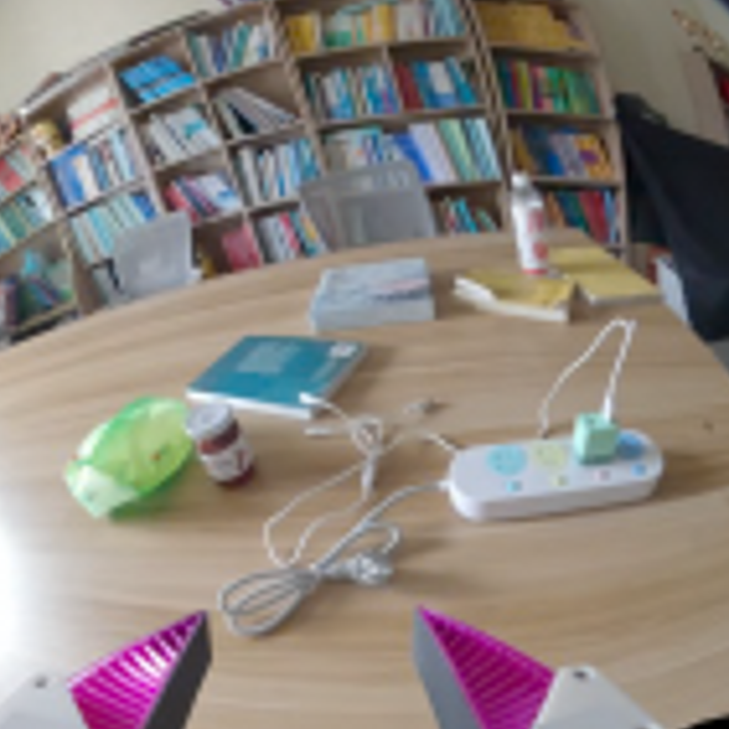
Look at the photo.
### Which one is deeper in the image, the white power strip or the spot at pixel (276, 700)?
white power strip

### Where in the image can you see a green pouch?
(131, 457)

